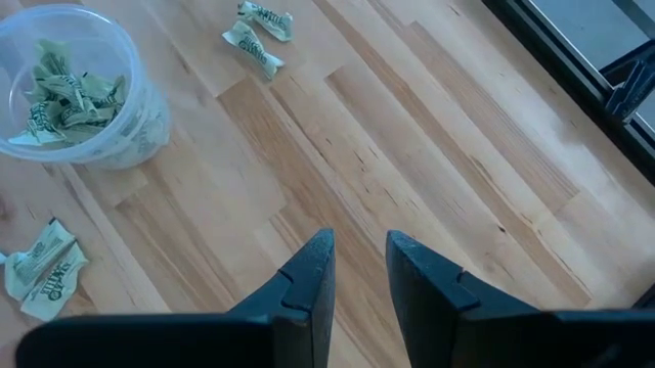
The twisted packet at pixel (239, 36) stays put; if you carried the green-and-white packet at pixel (26, 266) there, would you move it right or left across the image?
right
In the image, should the green-and-white packet at pixel (26, 266) move up or down to reach the twisted packet at pixel (239, 36)?
up
